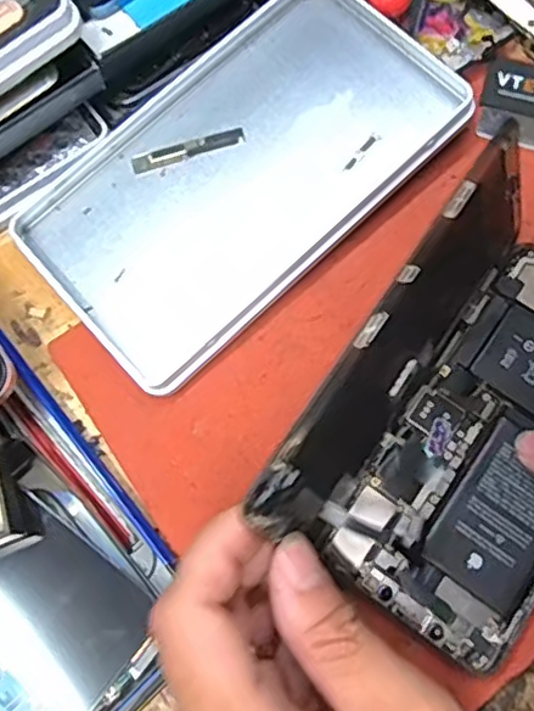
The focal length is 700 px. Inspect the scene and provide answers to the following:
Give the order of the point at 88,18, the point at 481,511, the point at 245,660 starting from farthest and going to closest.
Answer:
the point at 88,18
the point at 481,511
the point at 245,660

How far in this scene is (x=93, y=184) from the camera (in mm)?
308

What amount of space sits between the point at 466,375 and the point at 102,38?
0.21 metres

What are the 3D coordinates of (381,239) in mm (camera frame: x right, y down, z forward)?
(50, -51, 301)

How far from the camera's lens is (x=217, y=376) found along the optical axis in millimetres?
286

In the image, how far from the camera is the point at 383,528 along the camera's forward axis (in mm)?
263

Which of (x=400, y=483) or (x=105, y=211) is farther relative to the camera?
(x=105, y=211)

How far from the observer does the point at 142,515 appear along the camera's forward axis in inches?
10.77

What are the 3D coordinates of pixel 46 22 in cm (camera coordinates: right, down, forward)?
(-8.1, -12.2, 25.5)

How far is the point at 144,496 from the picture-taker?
27.6cm

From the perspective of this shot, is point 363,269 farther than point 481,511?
Yes

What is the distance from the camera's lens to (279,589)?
0.711 feet

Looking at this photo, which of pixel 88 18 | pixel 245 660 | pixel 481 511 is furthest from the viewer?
pixel 88 18

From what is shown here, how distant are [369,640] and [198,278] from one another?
15.3 cm

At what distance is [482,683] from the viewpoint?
251mm

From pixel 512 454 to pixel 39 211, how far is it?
221 millimetres

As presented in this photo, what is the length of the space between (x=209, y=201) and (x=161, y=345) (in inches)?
2.64

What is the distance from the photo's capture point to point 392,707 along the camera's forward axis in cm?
20.0

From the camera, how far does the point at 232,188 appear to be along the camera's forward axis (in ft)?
0.99

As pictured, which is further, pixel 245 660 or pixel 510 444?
pixel 510 444

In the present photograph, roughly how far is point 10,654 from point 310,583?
6.14 inches

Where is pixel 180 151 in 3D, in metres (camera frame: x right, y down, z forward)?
(-0.038, -0.090, 0.307)

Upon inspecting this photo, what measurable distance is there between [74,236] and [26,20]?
0.09 meters
